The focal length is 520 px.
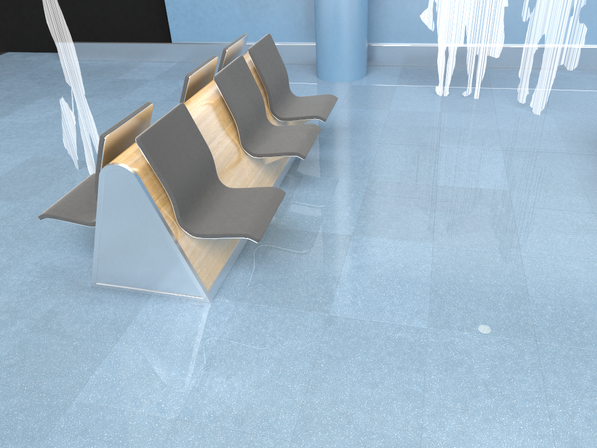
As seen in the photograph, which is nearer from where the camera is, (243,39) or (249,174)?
(249,174)

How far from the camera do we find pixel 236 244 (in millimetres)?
3122

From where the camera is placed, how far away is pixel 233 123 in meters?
3.39

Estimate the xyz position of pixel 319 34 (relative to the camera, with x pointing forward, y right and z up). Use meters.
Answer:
(5.70, 0.23, 2.09)

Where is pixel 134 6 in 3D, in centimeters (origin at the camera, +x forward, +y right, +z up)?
(707, -224, 297)

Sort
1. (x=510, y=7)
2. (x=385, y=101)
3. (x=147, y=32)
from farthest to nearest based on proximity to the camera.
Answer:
1. (x=147, y=32)
2. (x=510, y=7)
3. (x=385, y=101)

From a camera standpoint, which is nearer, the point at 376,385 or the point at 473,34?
the point at 376,385

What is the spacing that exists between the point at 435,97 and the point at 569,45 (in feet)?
4.32

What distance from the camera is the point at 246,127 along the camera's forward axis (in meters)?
3.42

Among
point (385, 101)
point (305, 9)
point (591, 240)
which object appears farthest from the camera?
point (305, 9)

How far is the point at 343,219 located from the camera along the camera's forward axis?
340cm

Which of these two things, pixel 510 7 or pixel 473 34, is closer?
pixel 473 34

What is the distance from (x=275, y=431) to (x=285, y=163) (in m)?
2.34

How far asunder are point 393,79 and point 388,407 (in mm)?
4445

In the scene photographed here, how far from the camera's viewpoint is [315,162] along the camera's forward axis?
4133 millimetres

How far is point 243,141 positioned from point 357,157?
1.14 meters

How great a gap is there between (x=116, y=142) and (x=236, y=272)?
0.96m

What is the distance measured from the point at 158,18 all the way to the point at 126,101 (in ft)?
6.66

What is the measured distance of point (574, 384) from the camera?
2.19 metres

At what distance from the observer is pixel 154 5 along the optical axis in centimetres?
699

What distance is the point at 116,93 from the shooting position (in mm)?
5918

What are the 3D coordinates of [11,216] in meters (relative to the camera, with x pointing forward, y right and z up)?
(3.65, -2.02, 0.05)

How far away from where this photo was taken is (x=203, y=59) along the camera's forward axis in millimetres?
6839
